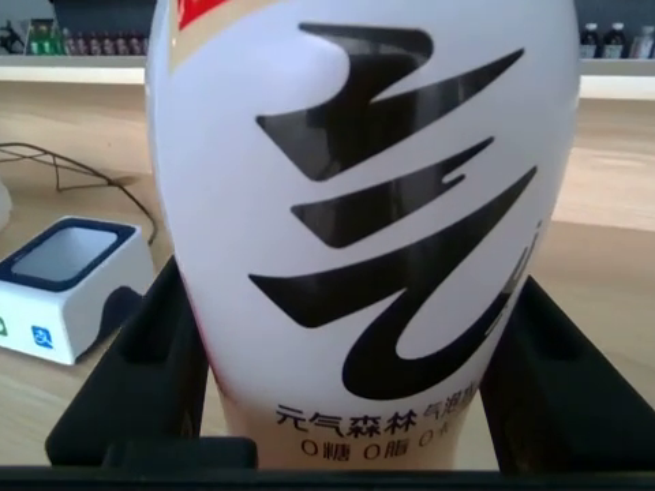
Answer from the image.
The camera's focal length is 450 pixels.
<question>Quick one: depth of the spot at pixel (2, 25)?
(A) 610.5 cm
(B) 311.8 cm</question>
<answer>(B) 311.8 cm</answer>
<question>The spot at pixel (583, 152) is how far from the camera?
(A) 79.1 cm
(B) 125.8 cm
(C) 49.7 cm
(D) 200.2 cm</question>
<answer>(C) 49.7 cm</answer>
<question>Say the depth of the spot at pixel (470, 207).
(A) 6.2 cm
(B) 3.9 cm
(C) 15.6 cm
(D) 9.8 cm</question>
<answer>(A) 6.2 cm</answer>
